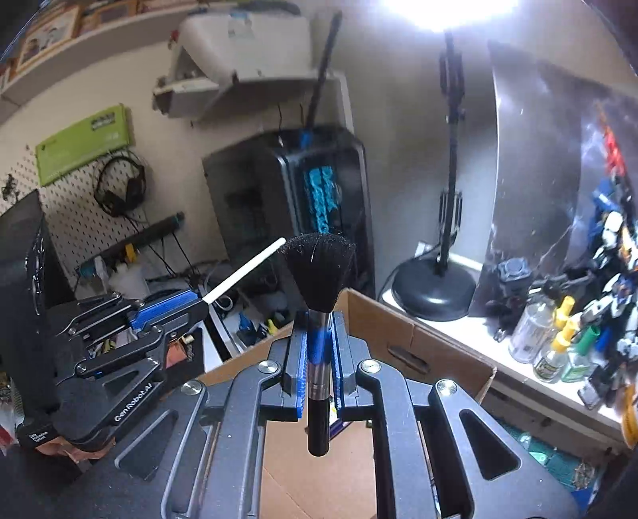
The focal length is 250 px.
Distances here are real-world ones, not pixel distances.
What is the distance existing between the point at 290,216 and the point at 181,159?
0.611 metres

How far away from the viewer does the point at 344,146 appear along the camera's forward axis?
392 millimetres

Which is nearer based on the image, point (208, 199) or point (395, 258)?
point (395, 258)

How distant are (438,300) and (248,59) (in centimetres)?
50.8

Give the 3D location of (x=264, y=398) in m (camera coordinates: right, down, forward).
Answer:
(-0.017, 0.045, 0.068)

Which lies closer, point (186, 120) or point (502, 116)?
point (502, 116)

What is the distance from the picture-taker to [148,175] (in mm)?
664

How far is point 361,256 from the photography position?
1.579 feet

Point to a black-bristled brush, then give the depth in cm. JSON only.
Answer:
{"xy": [319, 271], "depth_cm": 9.7}

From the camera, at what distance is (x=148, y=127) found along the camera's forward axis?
60.0 cm

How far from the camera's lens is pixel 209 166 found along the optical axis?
604mm

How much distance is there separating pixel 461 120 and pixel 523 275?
223 mm

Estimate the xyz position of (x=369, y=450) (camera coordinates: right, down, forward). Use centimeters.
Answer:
(7.9, 28.8, 27.8)

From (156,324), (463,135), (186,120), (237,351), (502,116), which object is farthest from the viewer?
(186,120)

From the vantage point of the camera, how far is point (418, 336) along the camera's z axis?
12.07 inches

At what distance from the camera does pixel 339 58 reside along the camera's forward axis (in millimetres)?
409

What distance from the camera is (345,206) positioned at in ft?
1.384

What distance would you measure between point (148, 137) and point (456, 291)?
0.949m

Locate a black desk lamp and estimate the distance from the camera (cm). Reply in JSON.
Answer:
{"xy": [437, 287], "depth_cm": 34.8}
